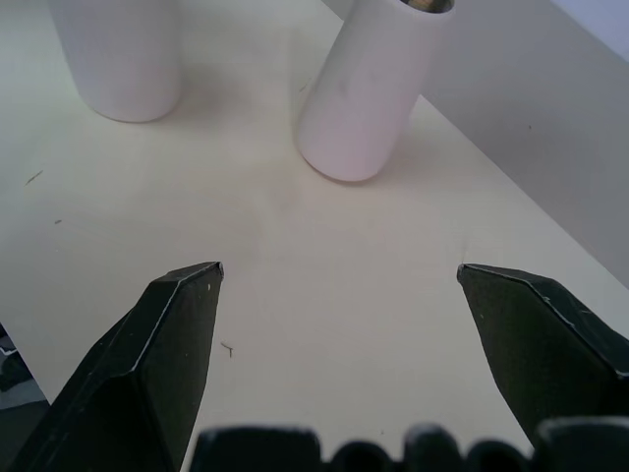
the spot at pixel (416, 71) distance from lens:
24.7 centimeters
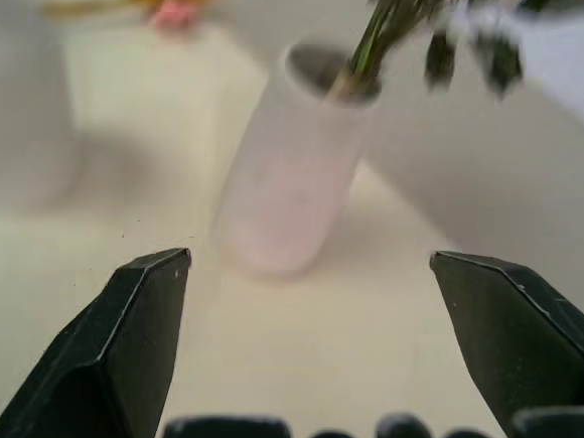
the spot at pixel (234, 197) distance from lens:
24.4 centimeters
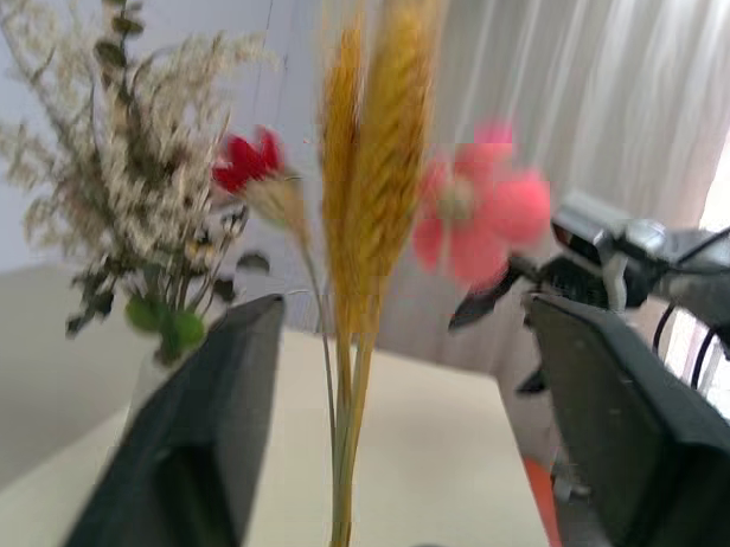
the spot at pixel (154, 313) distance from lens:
25.6 centimeters
